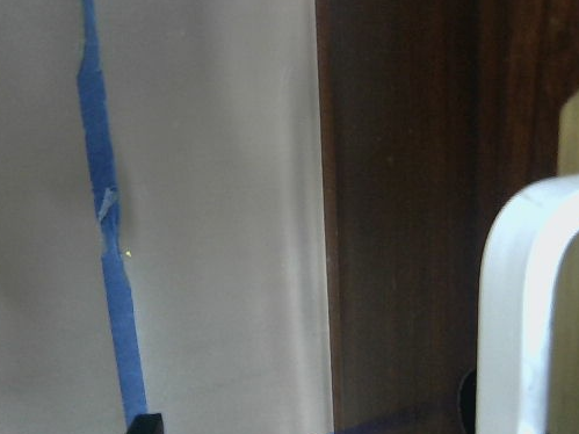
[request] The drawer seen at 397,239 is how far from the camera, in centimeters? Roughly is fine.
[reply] About 21 centimeters
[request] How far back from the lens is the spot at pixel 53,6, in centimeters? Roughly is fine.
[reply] About 20 centimeters
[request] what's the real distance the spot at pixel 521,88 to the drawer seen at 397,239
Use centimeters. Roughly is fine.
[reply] About 8 centimeters
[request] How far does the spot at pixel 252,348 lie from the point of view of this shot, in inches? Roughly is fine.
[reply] About 10 inches
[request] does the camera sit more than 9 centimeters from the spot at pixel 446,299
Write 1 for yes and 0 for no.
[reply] 1
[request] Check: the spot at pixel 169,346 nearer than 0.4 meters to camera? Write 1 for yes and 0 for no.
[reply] 1
